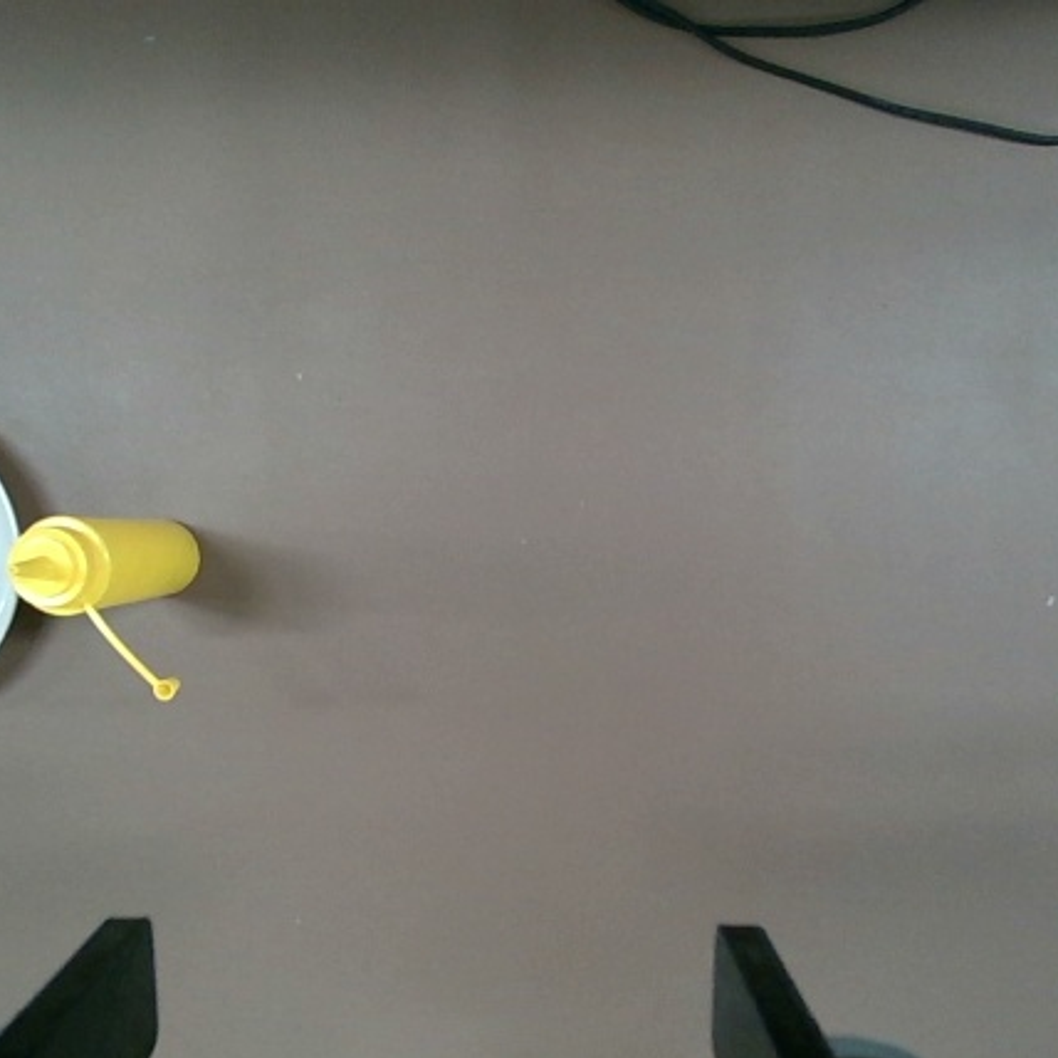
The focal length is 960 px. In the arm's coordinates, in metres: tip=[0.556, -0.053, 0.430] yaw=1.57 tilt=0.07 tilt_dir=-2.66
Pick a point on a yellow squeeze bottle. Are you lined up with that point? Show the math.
Yellow squeeze bottle: pixel (72, 567)
Going straight down, the gripper lands at: (503, 653)
Error right in the image ≈ -0.198 m
Error up in the image ≈ 0.061 m
Image right, in the arm's axes = (cos(yaw), sin(yaw)) = (cos(1.57), sin(1.57)) = (0.001, 1.000)
Image up, in the arm's axes = (-sin(yaw), cos(yaw)) = (-1.000, 0.001)
Move = error right × image right + error up × image up = -0.198 × (0.001, 1.000) + 0.061 × (-1.000, 0.001) = (-0.061, -0.198) m
Target = tip + move = (0.556, -0.053) + (-0.061, -0.198) = (0.495, -0.251) m
Length of the move = √((-0.061)² + (-0.198)²) = 0.207 m
Lined up (within 0.02 m)? 0.207 ≥ 0.02, so no
